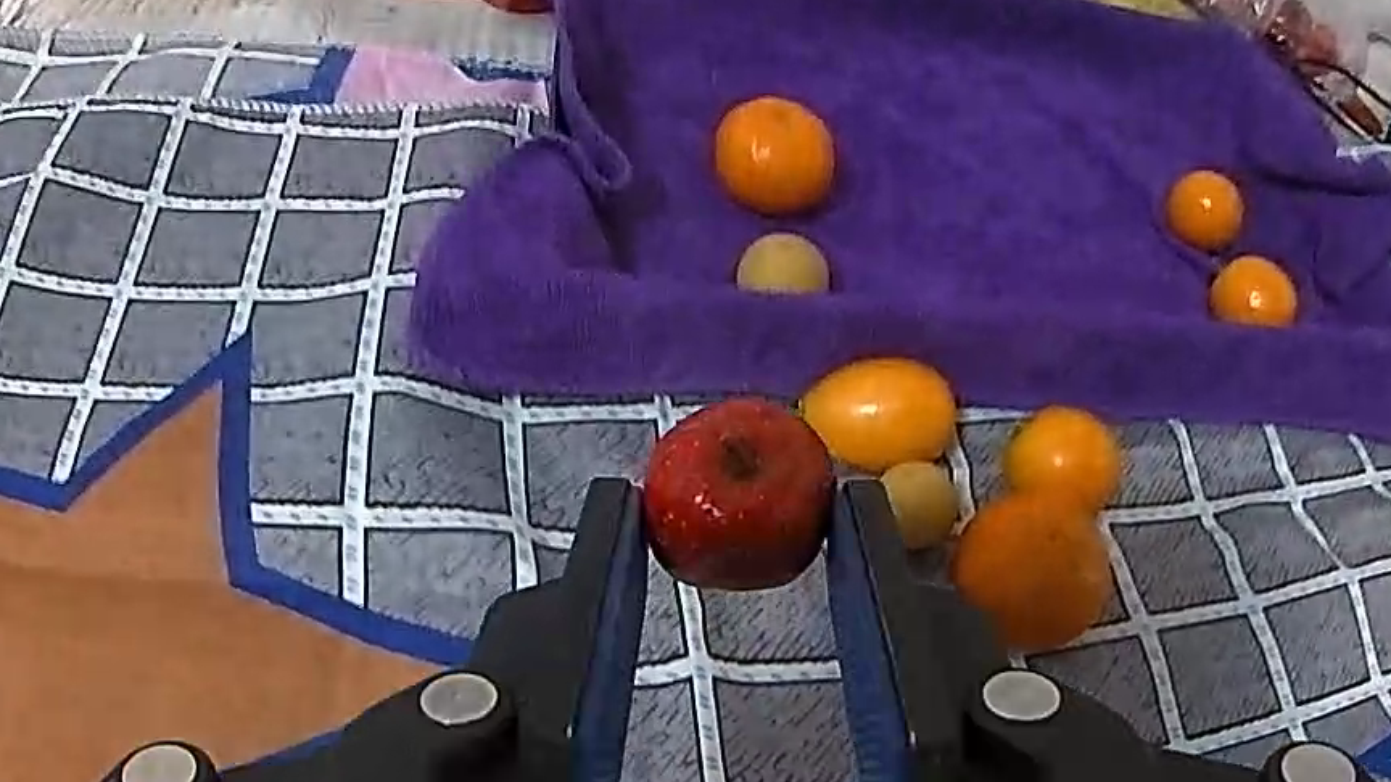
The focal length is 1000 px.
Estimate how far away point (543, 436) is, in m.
0.263
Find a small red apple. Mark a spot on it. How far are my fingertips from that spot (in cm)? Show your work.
Where the fingertips would meet: at (729, 518), depth ≈ 13.1 cm
Small red apple: at (739, 494), depth ≈ 11.3 cm
Forward = object depth - fingertip depth = 11.3 - 13.1 = -1.8 cm
Right of the fingertips ≈ 0.1 cm
Down from the fingertips ≈ -0.8 cm
Straight-line distance = √(forward² + right² + down²) = √((-1.8)² + 0.1² + (-0.8)²) = 2.0 cm
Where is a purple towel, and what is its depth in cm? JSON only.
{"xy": [961, 124], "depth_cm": 39.8}
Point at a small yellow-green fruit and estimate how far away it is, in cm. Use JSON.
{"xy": [784, 264], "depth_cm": 29.0}
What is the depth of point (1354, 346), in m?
0.303
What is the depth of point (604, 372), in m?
0.267
